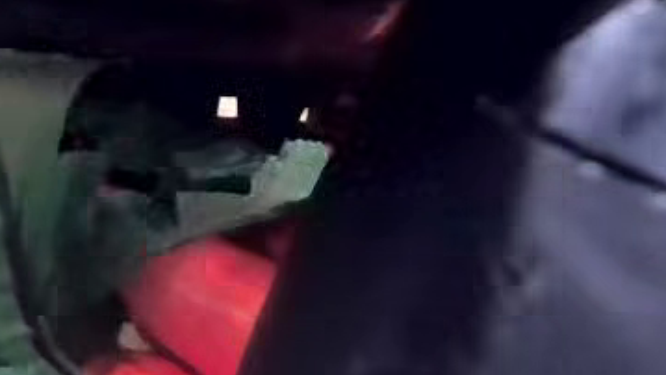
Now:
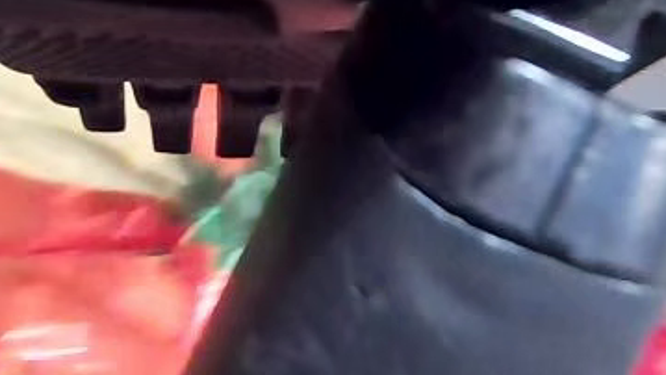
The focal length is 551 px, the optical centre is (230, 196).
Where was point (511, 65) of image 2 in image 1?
moved
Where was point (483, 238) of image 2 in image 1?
moved
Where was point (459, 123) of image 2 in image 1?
moved
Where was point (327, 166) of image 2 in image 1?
on the gripper
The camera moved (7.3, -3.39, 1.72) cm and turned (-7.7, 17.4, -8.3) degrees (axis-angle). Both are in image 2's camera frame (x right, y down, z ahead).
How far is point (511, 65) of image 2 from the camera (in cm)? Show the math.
Same point in image 1: it moved, so can't triangulate
Depth by eye ~ 4.2 cm
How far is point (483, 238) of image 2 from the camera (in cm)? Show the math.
Same point in image 1: it moved, so can't triangulate
Depth by eye ~ 4.2 cm
